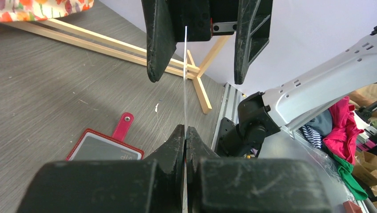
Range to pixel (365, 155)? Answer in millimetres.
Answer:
2655
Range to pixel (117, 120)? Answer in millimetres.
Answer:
357
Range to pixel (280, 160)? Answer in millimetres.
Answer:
35
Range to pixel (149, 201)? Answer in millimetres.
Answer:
34
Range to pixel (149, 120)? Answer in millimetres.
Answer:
398
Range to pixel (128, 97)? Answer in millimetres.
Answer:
408
